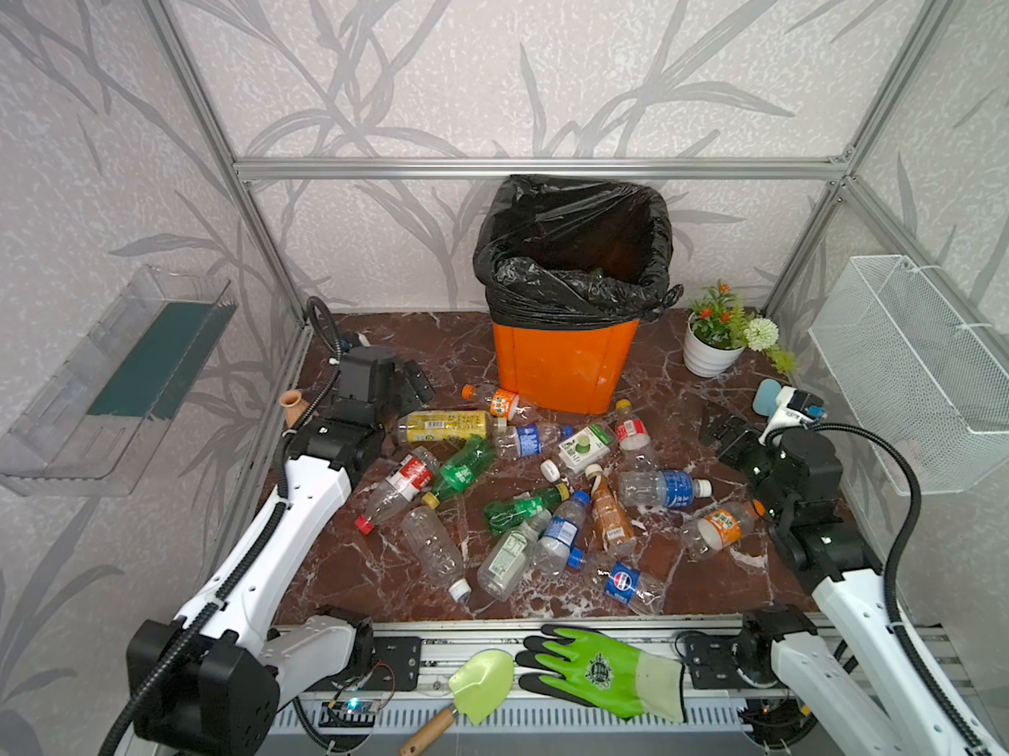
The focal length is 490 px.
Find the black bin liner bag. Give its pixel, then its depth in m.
(550, 252), 1.027 m
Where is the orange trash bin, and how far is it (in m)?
(561, 370), 1.059 m
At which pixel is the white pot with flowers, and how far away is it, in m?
(719, 327), 1.005 m
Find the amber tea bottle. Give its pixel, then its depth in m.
(614, 527), 0.827 m
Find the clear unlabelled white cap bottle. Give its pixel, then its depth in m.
(432, 544), 0.816 m
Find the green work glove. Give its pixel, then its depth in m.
(591, 667), 0.731 m
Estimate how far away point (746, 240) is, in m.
1.13
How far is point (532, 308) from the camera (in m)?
0.80
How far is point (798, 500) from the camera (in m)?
0.57
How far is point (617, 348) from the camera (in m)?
0.86
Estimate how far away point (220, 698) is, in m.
0.37
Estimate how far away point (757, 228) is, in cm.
109.8
